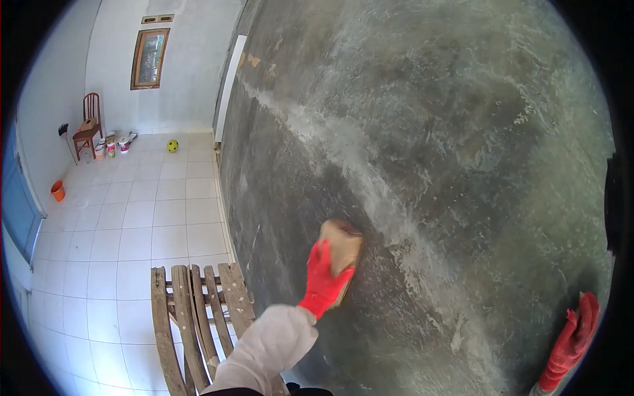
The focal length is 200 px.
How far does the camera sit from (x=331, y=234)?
0.439 meters

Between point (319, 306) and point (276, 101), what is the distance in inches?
30.14

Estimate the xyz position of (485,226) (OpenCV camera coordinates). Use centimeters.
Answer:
(24.5, 3.1, 20.6)

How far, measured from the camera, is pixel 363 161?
15.92 inches

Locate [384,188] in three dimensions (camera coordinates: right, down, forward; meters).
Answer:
(0.138, -0.029, 0.370)

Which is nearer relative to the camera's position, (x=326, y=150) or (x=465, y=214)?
(x=465, y=214)

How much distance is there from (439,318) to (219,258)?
1903mm

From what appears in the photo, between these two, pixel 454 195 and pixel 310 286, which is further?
pixel 310 286

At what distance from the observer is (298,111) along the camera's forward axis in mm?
615

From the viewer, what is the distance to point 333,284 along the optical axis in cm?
42.0

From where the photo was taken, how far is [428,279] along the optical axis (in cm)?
29.1

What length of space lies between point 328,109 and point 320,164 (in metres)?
0.151

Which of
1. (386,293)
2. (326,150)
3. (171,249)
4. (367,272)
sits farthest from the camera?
(171,249)

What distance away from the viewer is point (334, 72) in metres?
0.448

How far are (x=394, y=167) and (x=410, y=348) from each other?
37.1 centimetres

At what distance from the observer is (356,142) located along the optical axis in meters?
0.418

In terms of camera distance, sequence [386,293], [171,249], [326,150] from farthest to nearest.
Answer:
1. [171,249]
2. [326,150]
3. [386,293]

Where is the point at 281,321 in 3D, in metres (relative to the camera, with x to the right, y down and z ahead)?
(-0.061, 0.236, 0.356)

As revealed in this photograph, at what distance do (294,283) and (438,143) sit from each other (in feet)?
2.132

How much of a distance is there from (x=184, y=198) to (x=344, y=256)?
7.593 ft

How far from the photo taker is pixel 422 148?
0.291 m

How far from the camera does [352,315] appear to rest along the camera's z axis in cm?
45.1

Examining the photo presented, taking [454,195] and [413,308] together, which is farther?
[413,308]
